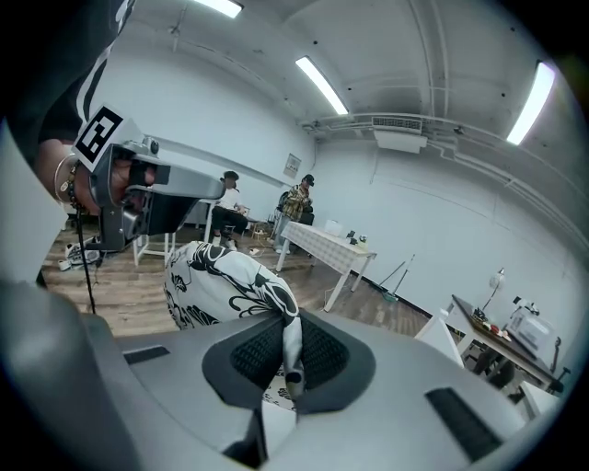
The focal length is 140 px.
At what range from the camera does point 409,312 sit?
1.88 meters

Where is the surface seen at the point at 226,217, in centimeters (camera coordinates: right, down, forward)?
(-103.3, -33.5, 199.3)

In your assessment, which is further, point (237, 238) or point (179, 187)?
point (237, 238)

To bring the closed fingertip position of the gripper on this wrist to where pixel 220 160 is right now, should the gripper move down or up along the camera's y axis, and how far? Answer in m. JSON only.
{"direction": "up", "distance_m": 1.572}

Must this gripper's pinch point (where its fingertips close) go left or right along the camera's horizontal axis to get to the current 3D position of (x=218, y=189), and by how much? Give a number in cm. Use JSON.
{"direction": "left", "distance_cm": 7.8}

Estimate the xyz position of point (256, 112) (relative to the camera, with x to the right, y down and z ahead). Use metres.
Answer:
(-0.767, -2.578, 2.178)

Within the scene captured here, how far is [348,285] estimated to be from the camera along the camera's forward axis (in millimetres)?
2316

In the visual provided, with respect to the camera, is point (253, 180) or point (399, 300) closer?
point (399, 300)

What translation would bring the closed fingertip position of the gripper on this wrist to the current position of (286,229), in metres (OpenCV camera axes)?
(-0.095, -0.188, 1.792)

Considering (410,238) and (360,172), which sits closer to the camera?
(410,238)

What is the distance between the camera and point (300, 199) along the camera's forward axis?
8.244 feet

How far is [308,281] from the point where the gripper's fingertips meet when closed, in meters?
2.03

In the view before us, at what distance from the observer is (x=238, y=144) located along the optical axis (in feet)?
7.58

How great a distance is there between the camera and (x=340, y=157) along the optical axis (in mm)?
3257

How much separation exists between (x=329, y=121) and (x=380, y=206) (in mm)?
2340

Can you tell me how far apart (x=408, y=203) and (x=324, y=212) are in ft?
6.49

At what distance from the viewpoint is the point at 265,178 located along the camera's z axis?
3099 millimetres

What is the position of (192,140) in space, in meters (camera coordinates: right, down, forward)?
(-1.724, -1.691, 1.741)

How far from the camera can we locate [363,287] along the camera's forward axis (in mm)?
2438

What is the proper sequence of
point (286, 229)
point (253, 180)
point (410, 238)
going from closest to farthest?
1. point (286, 229)
2. point (410, 238)
3. point (253, 180)

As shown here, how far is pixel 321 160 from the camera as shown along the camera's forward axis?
3643 millimetres

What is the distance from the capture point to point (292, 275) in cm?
207.1

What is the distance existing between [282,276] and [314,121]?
3.27 metres

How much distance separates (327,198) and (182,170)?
3.71 meters

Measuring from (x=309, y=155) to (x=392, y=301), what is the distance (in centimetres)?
409.4

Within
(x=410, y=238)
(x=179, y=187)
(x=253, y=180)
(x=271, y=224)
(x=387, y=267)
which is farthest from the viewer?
(x=271, y=224)

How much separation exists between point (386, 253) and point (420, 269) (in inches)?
29.47
